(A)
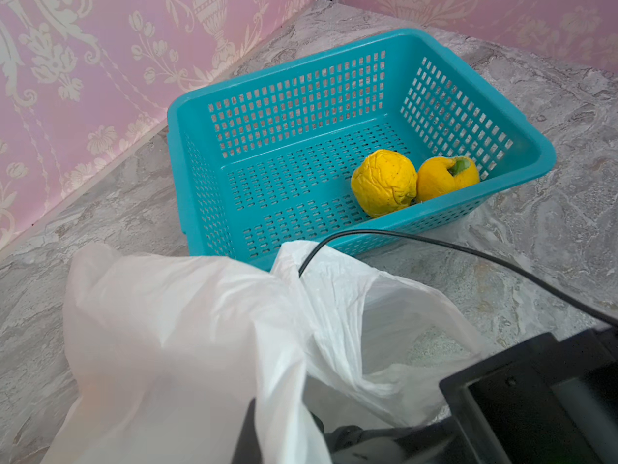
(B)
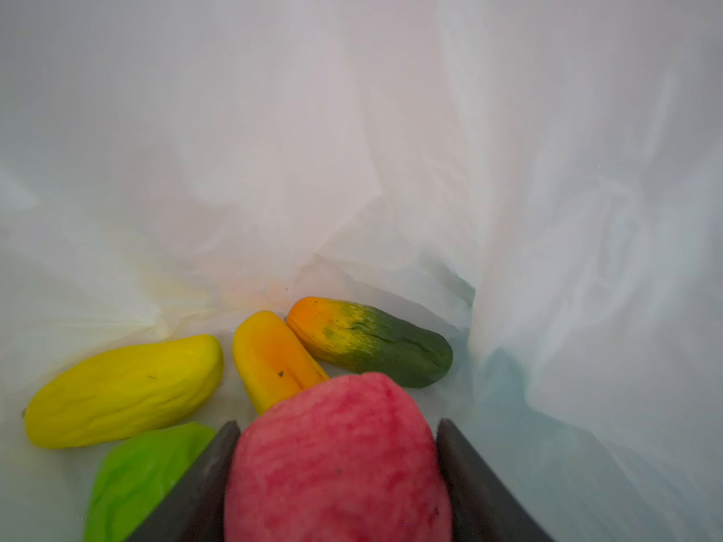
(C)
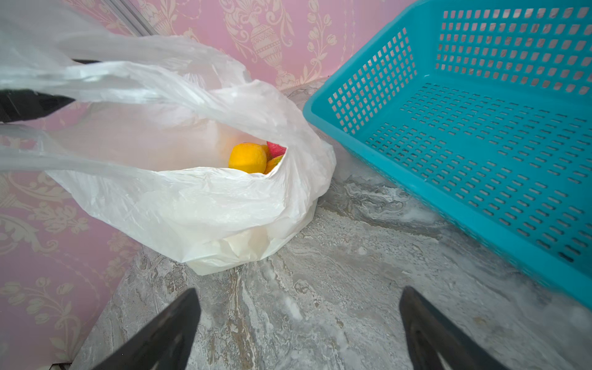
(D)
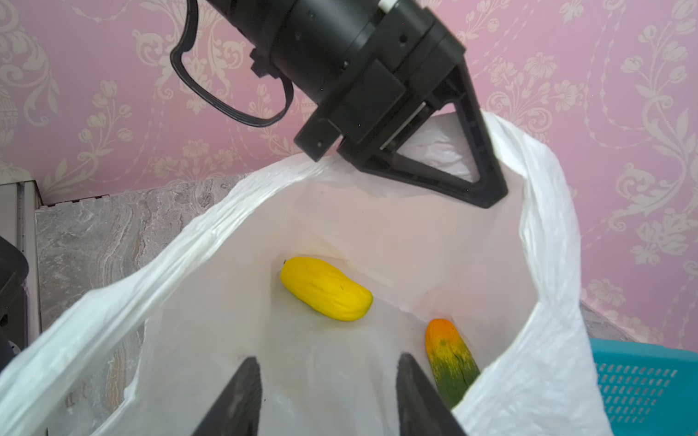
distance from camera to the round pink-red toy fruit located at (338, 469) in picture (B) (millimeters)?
73

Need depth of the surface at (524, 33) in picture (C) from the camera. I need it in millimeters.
240

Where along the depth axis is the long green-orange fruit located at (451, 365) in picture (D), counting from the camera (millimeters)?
369

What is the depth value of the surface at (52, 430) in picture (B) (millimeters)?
180

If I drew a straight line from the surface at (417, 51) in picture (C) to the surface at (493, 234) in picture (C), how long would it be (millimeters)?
325

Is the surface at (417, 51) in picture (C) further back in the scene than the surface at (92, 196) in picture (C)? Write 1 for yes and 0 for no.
1

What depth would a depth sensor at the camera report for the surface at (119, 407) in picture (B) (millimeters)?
186

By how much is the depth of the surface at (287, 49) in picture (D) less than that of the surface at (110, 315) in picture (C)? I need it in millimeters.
311

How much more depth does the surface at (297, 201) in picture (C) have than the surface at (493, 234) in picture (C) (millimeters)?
97

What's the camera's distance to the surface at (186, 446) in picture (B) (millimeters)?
150

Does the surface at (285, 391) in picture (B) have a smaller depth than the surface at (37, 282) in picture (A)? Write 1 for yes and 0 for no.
1

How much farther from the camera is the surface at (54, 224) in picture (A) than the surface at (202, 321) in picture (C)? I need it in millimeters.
104

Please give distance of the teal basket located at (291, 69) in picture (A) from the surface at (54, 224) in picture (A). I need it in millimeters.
390

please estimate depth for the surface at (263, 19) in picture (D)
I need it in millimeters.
126

